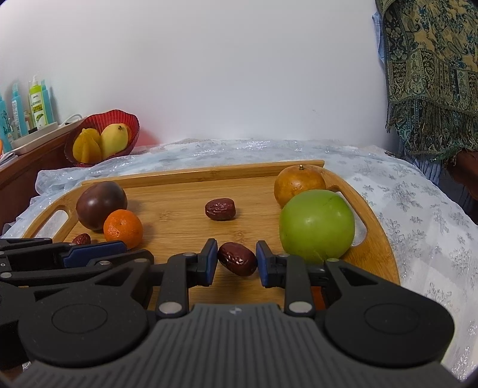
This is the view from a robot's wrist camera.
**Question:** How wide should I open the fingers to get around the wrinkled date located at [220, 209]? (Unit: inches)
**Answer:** I'd say 1.2 in.

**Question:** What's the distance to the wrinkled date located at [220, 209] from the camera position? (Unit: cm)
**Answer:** Depth: 22.0 cm.

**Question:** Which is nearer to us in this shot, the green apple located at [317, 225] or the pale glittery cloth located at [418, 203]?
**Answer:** The green apple, it seems.

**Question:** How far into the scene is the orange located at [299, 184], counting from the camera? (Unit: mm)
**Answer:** Roughly 208 mm from the viewpoint.

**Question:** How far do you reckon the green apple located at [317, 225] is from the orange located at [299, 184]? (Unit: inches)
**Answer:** ~2.9 in

